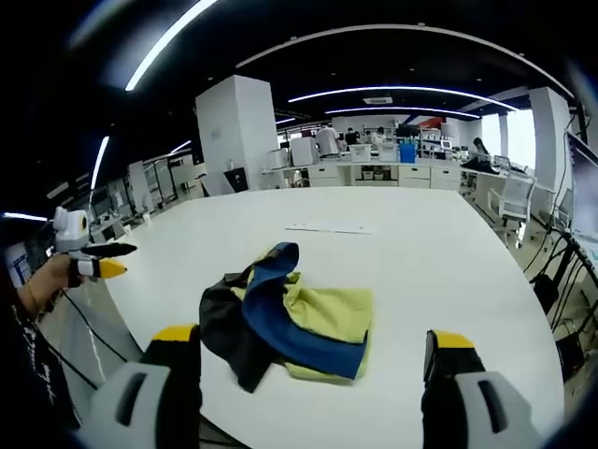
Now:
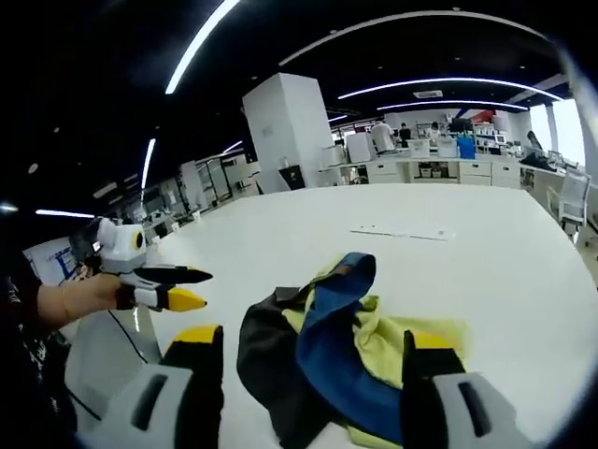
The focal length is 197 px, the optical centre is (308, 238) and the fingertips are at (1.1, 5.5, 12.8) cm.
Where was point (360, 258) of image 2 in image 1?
[286, 245]
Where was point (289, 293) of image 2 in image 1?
[235, 276]
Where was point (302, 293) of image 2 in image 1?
[245, 273]
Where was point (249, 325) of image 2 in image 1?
[207, 303]
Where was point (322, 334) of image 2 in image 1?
[259, 297]
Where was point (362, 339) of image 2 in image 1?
[288, 301]
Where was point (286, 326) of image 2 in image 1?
[234, 299]
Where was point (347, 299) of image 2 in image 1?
[276, 274]
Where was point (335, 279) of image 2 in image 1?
[269, 261]
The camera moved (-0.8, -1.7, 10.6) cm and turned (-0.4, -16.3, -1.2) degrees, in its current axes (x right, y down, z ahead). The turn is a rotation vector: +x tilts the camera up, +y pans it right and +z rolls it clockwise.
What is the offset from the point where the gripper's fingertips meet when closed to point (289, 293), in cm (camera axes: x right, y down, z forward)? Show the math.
In image 1: (235, 276)
Lens distortion: too large to triangulate
Depth ≈ 34.4 cm
Right of the camera ≈ -3.5 cm
Down from the camera ≈ 9.9 cm
From the fingertips = (right, down, depth) - fingertips = (-3.5, 9.9, 34.4) - (1.1, 5.5, 12.8) = (-4.6, 4.4, 21.6) cm
Between the fingers? no
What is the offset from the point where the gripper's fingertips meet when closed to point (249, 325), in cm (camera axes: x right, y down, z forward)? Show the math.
In image 1: (207, 303)
Lens distortion: large, but it has little effect on this depth
With the camera's turn undone = (207, 303) rotated by (0.4, 16.3, 1.2) degrees = (269, 294)
Shift in y = 294 - 325 = -31 px
Pixels from centre = 294 - 238 = 56 px
Depth = (focal length · move down - pixels from centre · move ahead) / shift = (197 · (-1.7) - 56 · 10.6) / (-31) = (-334.9 - 593.6) / (-31) = -928.5 / (-31) = 30.0 cm
Right of the camera ≈ -10.0 cm
Down from the camera ≈ 14.9 cm
From the fingertips = (right, down, depth) - fingertips = (-10.0, 14.9, 30.0) - (1.1, 5.5, 12.8) = (-11.1, 9.4, 17.2) cm
Between the fingers? no
